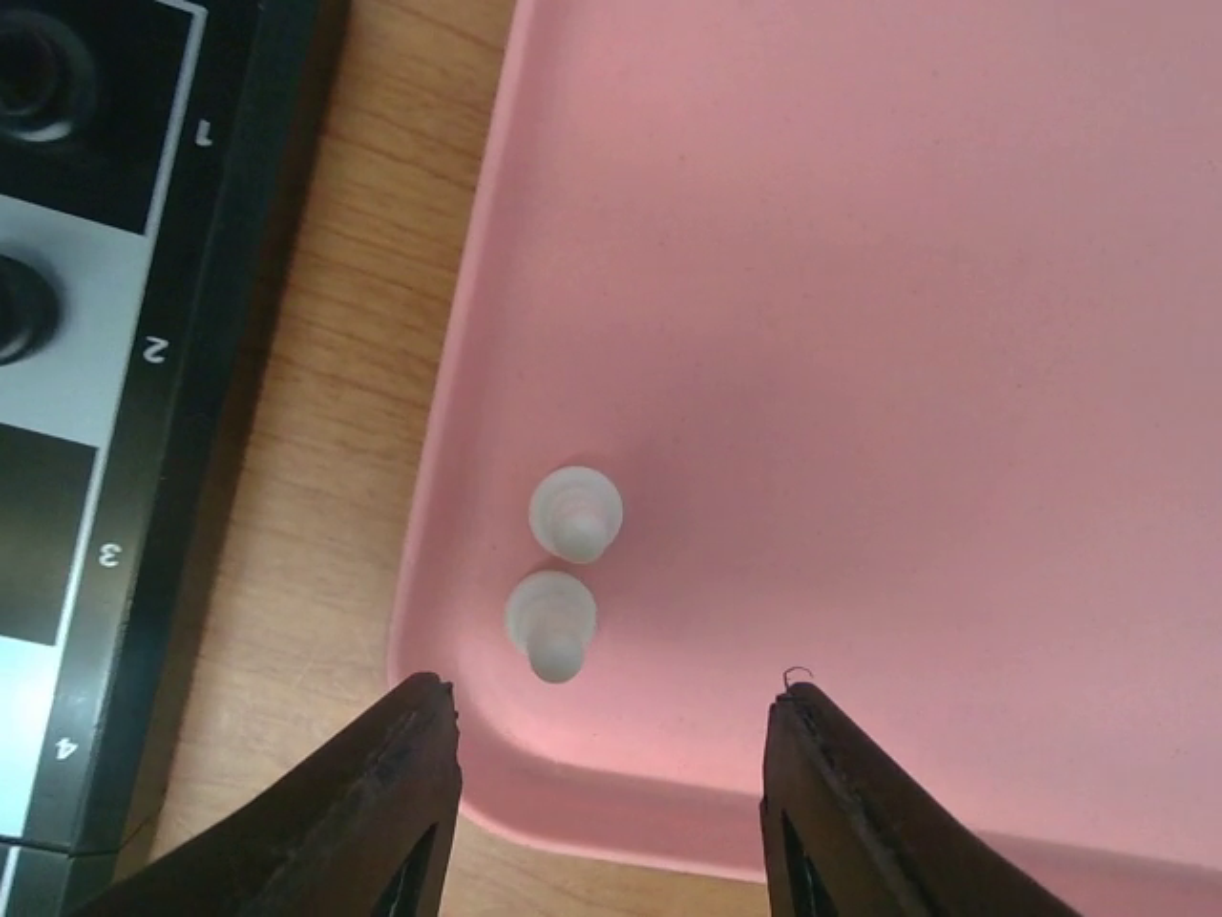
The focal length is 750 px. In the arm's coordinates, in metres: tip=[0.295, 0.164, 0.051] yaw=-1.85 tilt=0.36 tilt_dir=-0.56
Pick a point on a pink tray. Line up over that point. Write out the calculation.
Pink tray: pixel (854, 277)
Going straight down, the gripper lands at: (600, 628)
Offset right in the picture: about 0.045 m
Offset up in the picture: about 0.062 m
Picture right, in the arm's axes = (cos(yaw), sin(yaw)) = (cos(-1.85), sin(-1.85)) = (-0.276, -0.961)
Picture up, in the arm's axes = (-sin(yaw), cos(yaw)) = (0.961, -0.276)
Move = offset right * picture right + offset up * picture up = 0.045 * (-0.276, -0.961) + 0.062 * (0.961, -0.276) = (0.047, -0.060) m
Goal = tip + move = (0.295, 0.164) + (0.047, -0.060) = (0.342, 0.104) m
Length of the move = sqrt(0.047^2 + (-0.060)^2) = 0.076 m
Lined up before moving (within 0.02 m)? 0.076 >= 0.02, so no
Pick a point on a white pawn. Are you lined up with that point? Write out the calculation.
White pawn: pixel (575, 505)
Going straight down, the gripper lands at: (600, 628)
Offset right in the picture: about -0.004 m
Offset up in the picture: about 0.025 m
Picture right, in the arm's axes = (cos(yaw), sin(yaw)) = (cos(-1.85), sin(-1.85)) = (-0.276, -0.961)
Picture up, in the arm's axes = (-sin(yaw), cos(yaw)) = (0.961, -0.276)
Move = offset right * picture right + offset up * picture up = -0.004 * (-0.276, -0.961) + 0.025 * (0.961, -0.276) = (0.025, -0.003) m
Goal = tip + move = (0.295, 0.164) + (0.025, -0.003) = (0.320, 0.161) m
Length of the move = sqrt(0.025^2 + (-0.003)^2) = 0.025 m
Lined up (within 0.02 m)? 0.025 >= 0.02, so no
